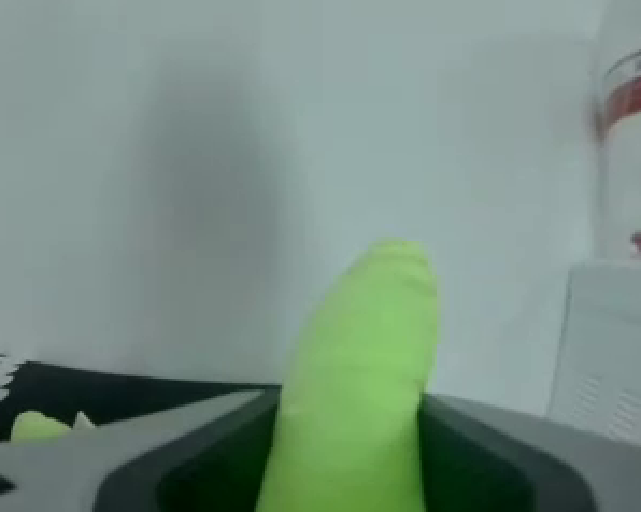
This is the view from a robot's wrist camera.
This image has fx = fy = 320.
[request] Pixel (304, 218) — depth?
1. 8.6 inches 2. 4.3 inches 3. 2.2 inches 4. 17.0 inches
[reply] 4
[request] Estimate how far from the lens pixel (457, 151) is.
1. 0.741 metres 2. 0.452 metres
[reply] 2
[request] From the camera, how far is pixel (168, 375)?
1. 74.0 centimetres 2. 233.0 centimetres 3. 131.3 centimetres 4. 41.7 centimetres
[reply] 4
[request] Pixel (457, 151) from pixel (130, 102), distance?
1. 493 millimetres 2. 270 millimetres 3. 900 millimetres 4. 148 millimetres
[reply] 1
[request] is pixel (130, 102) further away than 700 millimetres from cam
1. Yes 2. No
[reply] 2
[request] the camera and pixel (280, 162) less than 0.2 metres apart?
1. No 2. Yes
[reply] 1
